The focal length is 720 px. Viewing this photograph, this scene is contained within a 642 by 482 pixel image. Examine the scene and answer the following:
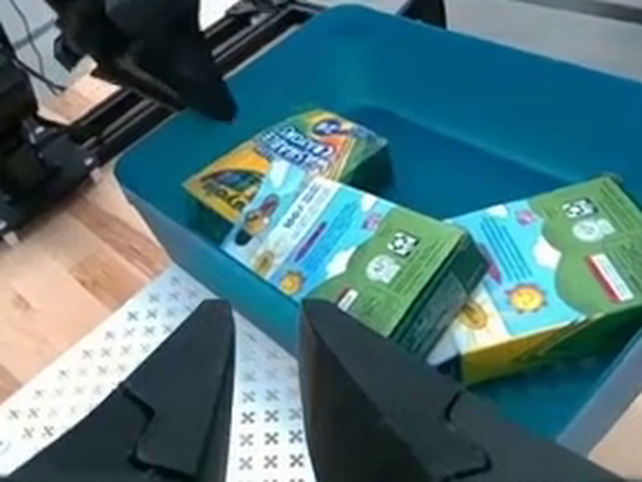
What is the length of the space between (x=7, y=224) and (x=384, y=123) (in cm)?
39.5

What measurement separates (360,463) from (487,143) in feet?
1.22

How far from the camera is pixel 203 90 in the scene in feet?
1.26

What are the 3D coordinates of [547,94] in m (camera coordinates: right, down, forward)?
(0.113, -0.075, 0.391)

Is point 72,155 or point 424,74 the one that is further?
point 72,155

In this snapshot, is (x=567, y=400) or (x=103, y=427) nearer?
(x=103, y=427)

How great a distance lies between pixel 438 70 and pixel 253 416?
22.7cm

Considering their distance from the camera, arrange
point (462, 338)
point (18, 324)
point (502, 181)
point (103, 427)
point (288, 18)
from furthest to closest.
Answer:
point (288, 18), point (18, 324), point (502, 181), point (462, 338), point (103, 427)

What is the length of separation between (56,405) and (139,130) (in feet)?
1.47

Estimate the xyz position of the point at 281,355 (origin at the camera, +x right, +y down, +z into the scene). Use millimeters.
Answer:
(-20, 56, 359)

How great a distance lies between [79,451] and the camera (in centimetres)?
6.2

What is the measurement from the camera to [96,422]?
68 mm

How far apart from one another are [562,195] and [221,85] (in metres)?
0.18

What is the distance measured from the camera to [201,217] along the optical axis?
16.13 inches

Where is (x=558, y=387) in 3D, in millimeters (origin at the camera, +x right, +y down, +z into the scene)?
(96, 60, 323)

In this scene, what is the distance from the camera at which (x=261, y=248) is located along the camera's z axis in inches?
14.37

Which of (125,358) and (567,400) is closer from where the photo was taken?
(567,400)

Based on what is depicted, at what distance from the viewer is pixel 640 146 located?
0.37 m

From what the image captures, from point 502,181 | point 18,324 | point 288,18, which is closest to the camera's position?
point 502,181

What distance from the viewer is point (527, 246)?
0.34 metres

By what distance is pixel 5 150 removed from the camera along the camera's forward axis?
656 millimetres

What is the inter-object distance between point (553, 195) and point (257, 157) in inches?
6.23

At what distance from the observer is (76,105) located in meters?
0.83
